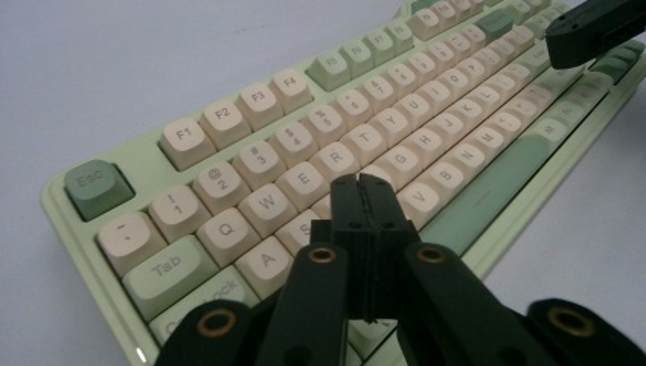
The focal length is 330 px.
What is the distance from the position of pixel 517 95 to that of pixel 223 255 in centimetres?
18.5

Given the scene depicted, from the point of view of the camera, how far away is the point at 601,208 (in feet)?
0.606

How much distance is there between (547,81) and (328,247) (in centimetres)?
20.3

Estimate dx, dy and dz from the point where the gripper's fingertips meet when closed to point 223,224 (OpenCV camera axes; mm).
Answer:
(-47, 8, 11)

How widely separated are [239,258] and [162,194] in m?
0.038

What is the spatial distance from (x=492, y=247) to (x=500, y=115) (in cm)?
8.0

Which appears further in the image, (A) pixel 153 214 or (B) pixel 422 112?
(B) pixel 422 112

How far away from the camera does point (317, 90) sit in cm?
17.7

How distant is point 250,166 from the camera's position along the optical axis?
0.137m

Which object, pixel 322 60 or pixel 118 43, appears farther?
pixel 118 43

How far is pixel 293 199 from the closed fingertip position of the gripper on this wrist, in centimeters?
3.2

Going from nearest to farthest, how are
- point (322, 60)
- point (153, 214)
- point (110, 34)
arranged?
1. point (153, 214)
2. point (322, 60)
3. point (110, 34)

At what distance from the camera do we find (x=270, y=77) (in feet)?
0.552

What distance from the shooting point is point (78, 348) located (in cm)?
12.4

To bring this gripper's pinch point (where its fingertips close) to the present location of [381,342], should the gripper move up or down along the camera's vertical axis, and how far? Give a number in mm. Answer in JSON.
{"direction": "down", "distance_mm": 42}

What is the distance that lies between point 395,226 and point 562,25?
174 millimetres

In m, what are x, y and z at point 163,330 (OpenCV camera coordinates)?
(-0.050, 0.046, 0.103)

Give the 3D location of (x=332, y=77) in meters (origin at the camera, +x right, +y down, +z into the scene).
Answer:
(0.005, -0.056, 0.174)

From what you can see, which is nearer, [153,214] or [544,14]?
[153,214]

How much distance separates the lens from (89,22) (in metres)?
0.242

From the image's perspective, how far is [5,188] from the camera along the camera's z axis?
15.9 cm

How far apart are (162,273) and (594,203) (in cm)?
22.3

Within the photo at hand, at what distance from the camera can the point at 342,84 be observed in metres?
0.180

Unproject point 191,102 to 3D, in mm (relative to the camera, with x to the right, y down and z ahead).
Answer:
(-82, -50, 204)

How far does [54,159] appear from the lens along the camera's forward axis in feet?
0.562

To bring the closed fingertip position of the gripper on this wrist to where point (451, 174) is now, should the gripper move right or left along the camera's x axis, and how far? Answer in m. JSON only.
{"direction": "right", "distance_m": 0.049}

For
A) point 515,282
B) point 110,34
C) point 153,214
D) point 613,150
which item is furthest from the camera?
point 110,34
